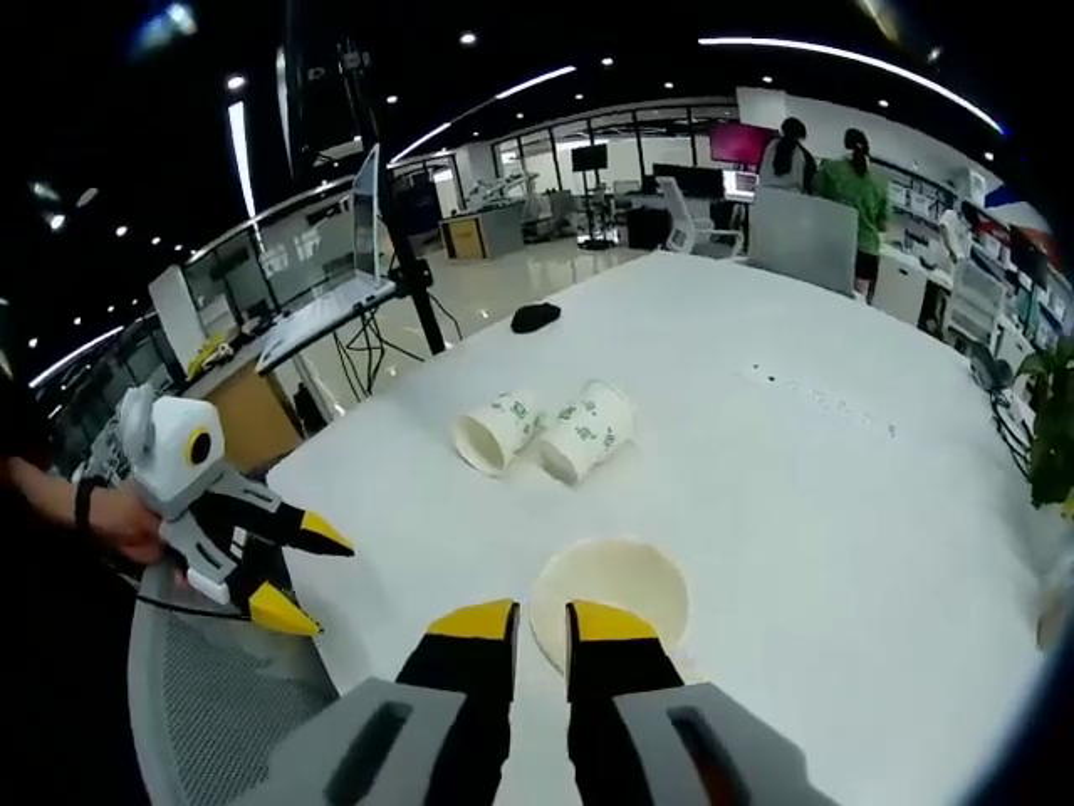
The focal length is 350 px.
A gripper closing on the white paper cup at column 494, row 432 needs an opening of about 5.6 cm.
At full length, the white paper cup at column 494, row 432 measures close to 10.1 cm.
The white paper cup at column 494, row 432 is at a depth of 32.7 cm.
